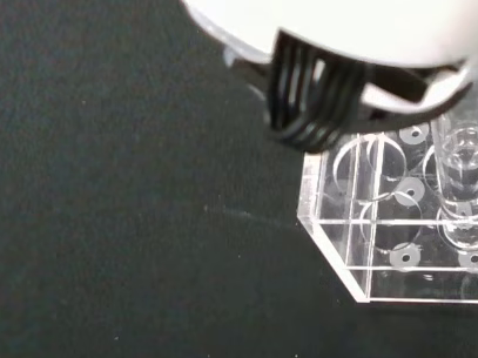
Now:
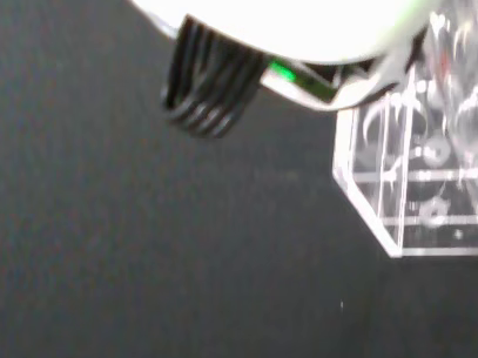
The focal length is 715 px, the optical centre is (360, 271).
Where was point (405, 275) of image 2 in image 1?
[374, 322]
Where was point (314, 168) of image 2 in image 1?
[268, 208]
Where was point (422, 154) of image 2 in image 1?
[393, 197]
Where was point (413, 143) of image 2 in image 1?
[384, 185]
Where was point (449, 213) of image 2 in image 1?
[422, 259]
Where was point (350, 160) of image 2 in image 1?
[317, 200]
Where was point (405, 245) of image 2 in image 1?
[373, 292]
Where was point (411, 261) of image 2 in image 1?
[379, 308]
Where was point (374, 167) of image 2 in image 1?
[342, 209]
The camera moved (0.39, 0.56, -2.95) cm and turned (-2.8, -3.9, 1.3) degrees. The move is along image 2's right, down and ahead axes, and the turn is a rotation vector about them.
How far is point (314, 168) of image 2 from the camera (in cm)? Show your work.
Same point in image 1: (268, 208)
Lens distortion: small
Without the rotation = (268, 208) rotated by (2.8, 3.9, -1.3) degrees = (315, 175)
Parallax in y = 175 - 168 = 7 px, too small to triangulate
Estimated depth ≈ 30.0 cm
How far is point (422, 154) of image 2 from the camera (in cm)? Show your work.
Same point in image 1: (393, 197)
Lens distortion: small
Without the rotation = (393, 197) rotated by (2.8, 3.9, -1.3) degrees = (440, 160)
Parallax in x = 440 - 422 = 18 px
Pixels from centre = 440 - 360 = 80 px
Depth = (focal length · move right - pixels from centre · move ahead) / parallax = (715 · 0.39 - 80 · (-2.95)) / 18 = (278.85 - (-236)) / 18 = 514.85 / 18 = 28.6 cm
